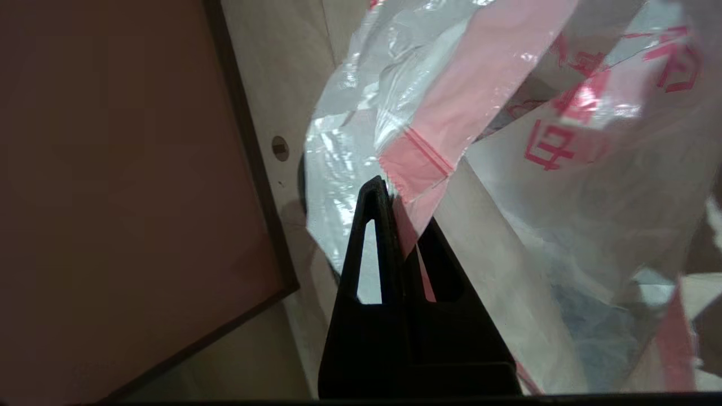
Who's closer to the camera, the point at (32, 82) or the point at (186, 224)?
A) the point at (32, 82) B) the point at (186, 224)
Answer: A
What is the true 3D distance from the point at (186, 224) to the point at (139, 270)?
A) 120 millimetres B) 242 millimetres C) 59 millimetres
Answer: A
Find the distance between the point at (201, 226) and the camera.
A) 5736 millimetres B) 1487 millimetres C) 757 millimetres D) 2920 millimetres
Answer: C
Of the point at (263, 288) and the point at (154, 235), which is a longer way from the camera?
A) the point at (263, 288) B) the point at (154, 235)
Answer: A
From this vantage point, how far off is the point at (139, 270)?
A) 674 millimetres B) 1304 millimetres C) 181 millimetres D) 349 millimetres
Answer: A
Give the depth of the point at (213, 67) relative to the camera.
A) 1267 millimetres B) 2137 millimetres C) 752 millimetres
Answer: C
If you stretched a string from the point at (213, 67) straight to the point at (32, 82), how long would it be?
A) 297 millimetres B) 422 millimetres
Answer: A
